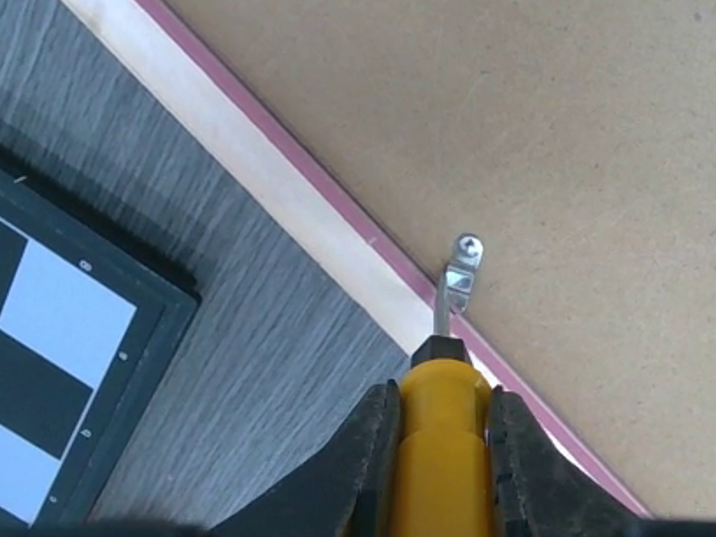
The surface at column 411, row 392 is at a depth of 13 cm.
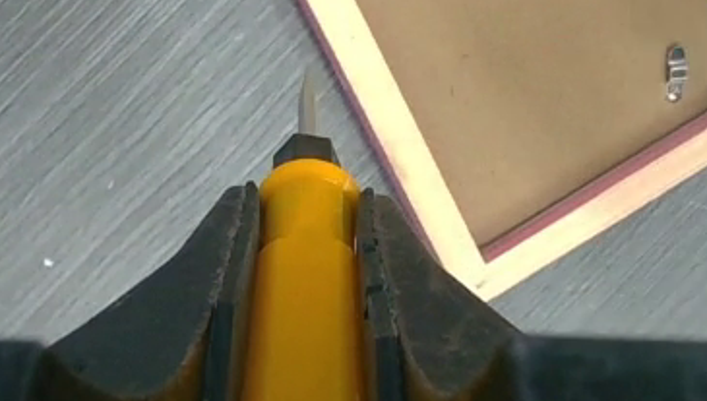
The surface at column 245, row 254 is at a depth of 11 cm.
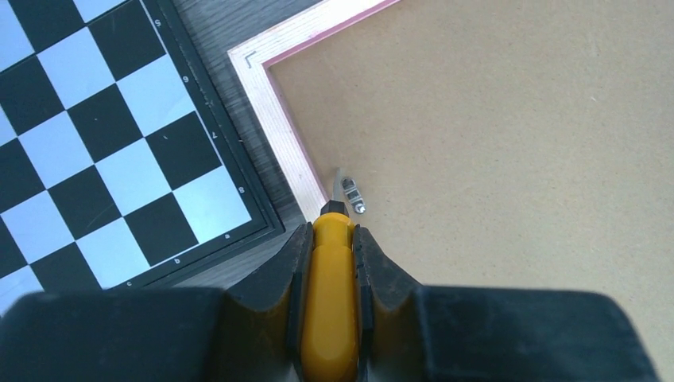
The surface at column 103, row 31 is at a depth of 20 cm.
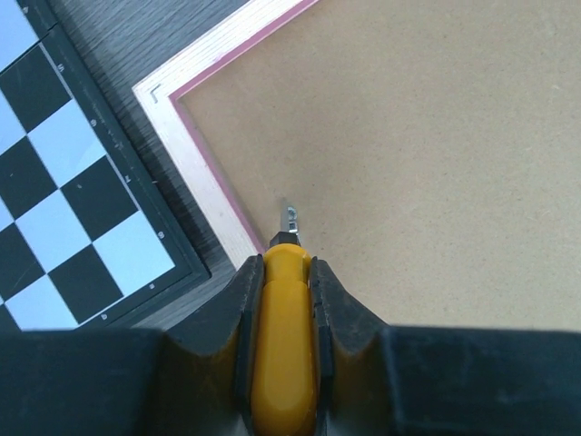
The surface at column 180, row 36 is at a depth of 22 cm.
